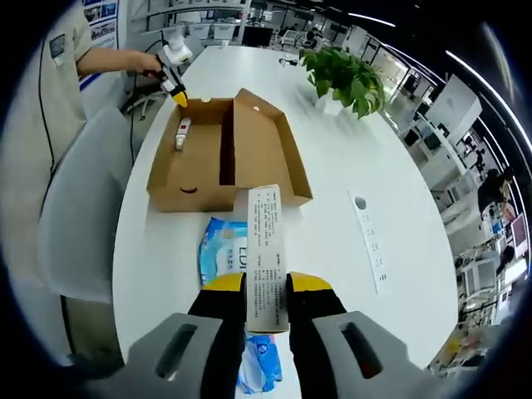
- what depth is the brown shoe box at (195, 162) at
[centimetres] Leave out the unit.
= 38.5
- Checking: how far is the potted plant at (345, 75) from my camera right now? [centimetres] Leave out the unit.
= 45.5
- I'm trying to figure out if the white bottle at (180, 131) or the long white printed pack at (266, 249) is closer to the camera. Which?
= long white printed pack
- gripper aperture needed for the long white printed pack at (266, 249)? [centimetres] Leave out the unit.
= 2.6
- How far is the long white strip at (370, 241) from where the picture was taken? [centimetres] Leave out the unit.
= 37.4
